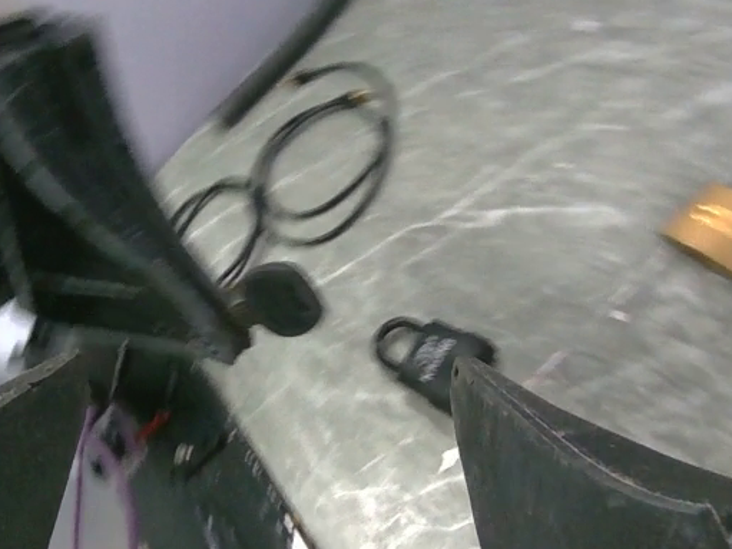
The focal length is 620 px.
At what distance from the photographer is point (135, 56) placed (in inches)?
26.34

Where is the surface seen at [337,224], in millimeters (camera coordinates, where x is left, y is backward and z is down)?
(27, -560, -45)

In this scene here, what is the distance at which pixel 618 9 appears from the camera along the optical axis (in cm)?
52.7

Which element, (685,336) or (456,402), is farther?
(685,336)

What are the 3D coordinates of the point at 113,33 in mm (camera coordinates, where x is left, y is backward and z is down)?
(271, -644, -259)

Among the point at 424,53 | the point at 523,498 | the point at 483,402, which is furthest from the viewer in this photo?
the point at 424,53

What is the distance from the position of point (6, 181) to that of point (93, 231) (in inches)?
1.23

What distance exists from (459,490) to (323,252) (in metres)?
0.236

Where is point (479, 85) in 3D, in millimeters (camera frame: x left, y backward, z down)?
(-96, -558, -164)

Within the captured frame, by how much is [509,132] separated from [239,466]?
1.135ft

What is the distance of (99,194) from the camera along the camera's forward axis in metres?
0.196

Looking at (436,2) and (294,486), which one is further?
(436,2)

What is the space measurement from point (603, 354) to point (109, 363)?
36.7 cm

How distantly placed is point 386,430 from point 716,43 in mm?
360

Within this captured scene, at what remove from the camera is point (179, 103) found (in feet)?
2.386

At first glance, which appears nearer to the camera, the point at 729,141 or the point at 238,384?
the point at 729,141

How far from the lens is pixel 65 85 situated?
18.8 cm

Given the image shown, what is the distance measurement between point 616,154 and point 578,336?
0.460ft

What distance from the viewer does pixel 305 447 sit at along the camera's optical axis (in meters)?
0.474

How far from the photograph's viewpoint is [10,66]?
170 millimetres

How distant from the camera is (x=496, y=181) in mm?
505

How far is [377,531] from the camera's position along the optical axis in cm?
42.0

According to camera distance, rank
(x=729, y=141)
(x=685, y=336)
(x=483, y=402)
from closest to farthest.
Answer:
(x=483, y=402)
(x=685, y=336)
(x=729, y=141)
